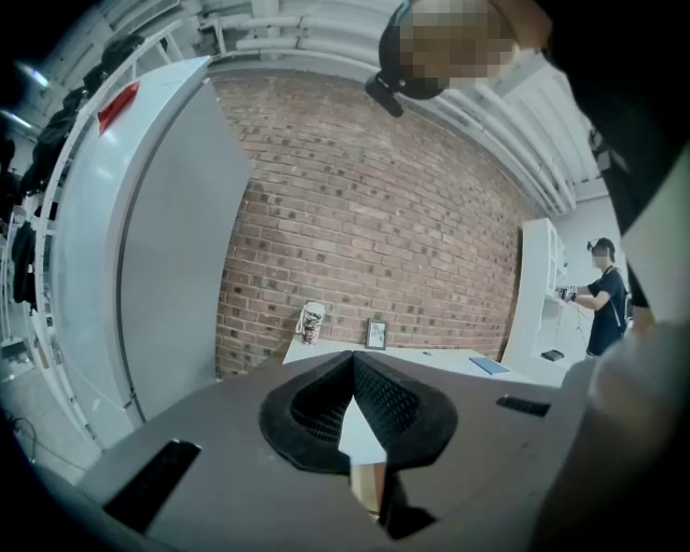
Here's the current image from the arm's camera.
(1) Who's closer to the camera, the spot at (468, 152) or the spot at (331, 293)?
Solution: The spot at (331, 293)
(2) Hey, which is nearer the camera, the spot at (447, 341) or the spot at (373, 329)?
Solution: The spot at (373, 329)
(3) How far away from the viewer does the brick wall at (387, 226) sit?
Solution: Roughly 833 mm
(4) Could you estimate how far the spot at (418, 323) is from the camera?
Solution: Roughly 886 mm
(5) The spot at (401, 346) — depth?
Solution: Roughly 869 mm
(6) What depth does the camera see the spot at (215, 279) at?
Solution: Roughly 566 mm
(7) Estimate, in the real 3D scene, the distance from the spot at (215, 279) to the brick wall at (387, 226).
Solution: Roughly 853 mm
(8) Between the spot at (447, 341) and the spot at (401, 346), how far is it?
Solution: Roughly 361 mm
